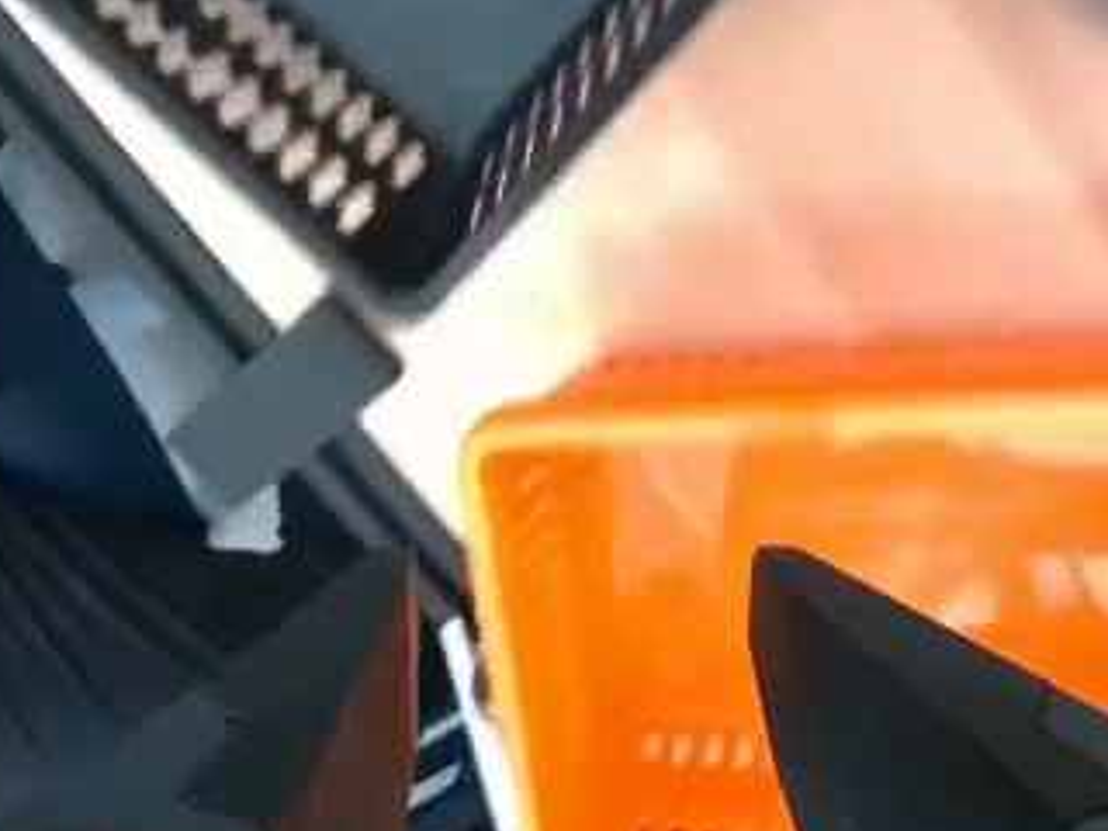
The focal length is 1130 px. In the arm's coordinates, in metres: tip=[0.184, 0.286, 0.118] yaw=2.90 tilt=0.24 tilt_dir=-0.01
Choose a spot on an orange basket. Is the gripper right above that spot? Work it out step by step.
Orange basket: pixel (1023, 597)
Going straight down, the gripper lands at: (705, 231)
Gap right in the image ≈ 0.073 m
Gap up in the image ≈ -0.073 m
Image right, in the arm's axes = (cos(yaw), sin(yaw)) = (cos(2.90), sin(2.90)) = (-0.971, 0.239)
Image up, in the arm's axes = (-sin(yaw), cos(yaw)) = (-0.239, -0.971)
Move = gap right × image right + gap up × image up = 0.073 × (-0.971, 0.239) + (-0.073) × (-0.239, -0.971) = (-0.053, 0.088) m
New position = tip + move = (0.184, 0.286) + (-0.053, 0.088) = (0.131, 0.374) m
Length of the move = √((-0.053)² + 0.088²) = 0.103 m
Lined up (within 0.02 m)? 0.103 ≥ 0.02, so no
